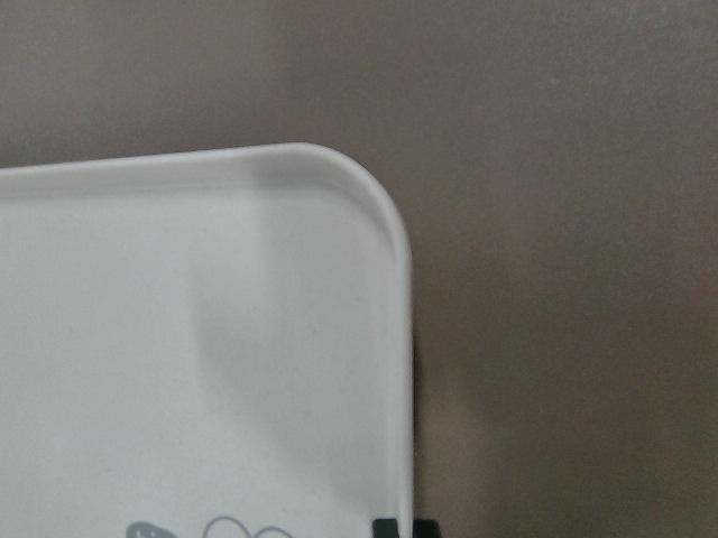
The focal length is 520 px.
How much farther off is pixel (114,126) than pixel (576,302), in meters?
0.077 metres.
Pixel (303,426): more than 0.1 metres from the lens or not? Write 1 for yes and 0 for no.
1
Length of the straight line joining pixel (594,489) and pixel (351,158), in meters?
0.153 metres.
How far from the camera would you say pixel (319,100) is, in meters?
0.217 metres.
